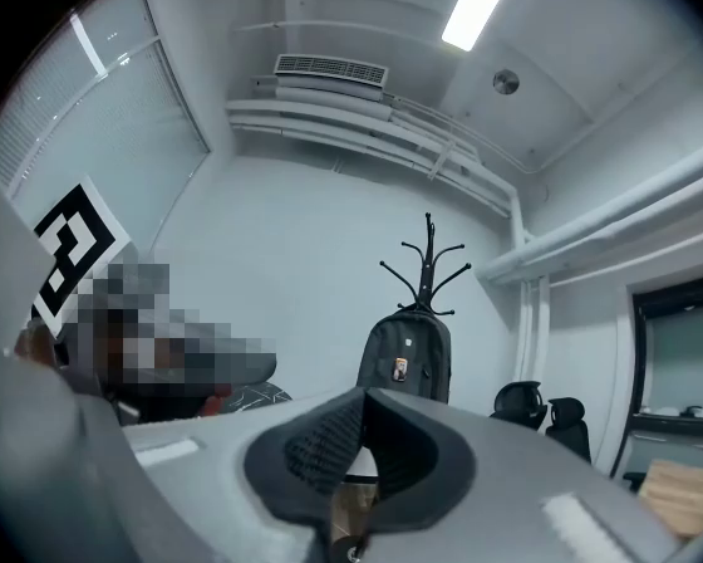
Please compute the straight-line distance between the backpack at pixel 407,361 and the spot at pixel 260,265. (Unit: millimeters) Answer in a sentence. As the crow flies, the backpack at pixel 407,361 to the spot at pixel 260,265 is 1284 mm.
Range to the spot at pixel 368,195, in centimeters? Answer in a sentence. The distance between the lens and the spot at pixel 368,195 is 166.8 cm.
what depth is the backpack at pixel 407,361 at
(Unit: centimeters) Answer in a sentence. The backpack at pixel 407,361 has a depth from the camera of 56.9 cm.
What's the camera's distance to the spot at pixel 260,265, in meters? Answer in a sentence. The distance from the camera to the spot at pixel 260,265 is 1.412 m.
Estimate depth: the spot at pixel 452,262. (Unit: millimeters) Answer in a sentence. From where the picture was taken, the spot at pixel 452,262 is about 1601 mm away.
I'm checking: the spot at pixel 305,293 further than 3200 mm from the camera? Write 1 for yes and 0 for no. 0
